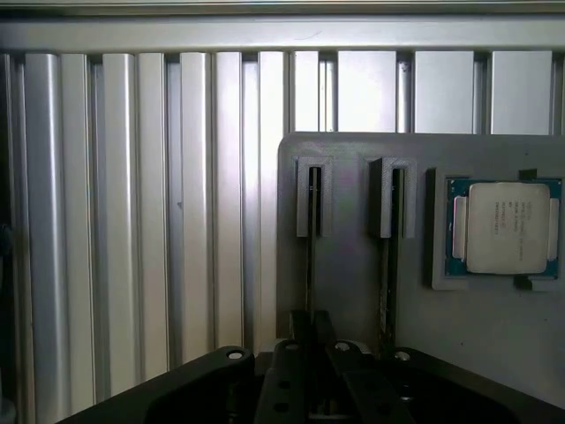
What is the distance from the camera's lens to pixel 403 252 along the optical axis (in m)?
0.176

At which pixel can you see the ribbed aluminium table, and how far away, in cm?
[133, 222], 18.1 cm

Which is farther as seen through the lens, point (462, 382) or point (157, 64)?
point (157, 64)

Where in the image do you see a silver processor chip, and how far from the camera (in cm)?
[502, 226], 16.3 cm

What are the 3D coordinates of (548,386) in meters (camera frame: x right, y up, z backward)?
(0.139, -0.089, -0.179)

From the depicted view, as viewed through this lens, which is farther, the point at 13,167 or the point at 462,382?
the point at 13,167

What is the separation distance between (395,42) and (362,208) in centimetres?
8.7

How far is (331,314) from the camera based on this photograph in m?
0.178

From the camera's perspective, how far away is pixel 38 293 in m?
0.183

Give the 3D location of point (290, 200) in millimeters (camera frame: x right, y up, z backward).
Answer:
(5, 8, -178)

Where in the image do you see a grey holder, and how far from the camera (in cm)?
(349, 266), 17.7 cm

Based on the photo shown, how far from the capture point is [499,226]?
16.3 cm

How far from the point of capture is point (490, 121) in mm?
179

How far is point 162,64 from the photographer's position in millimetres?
178

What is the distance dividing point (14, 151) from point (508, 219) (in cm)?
25.1

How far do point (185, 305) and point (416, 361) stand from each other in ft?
0.403

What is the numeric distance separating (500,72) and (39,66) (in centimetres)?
23.9

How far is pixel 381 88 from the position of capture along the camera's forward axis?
17.9 centimetres

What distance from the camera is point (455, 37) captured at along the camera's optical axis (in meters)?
0.177
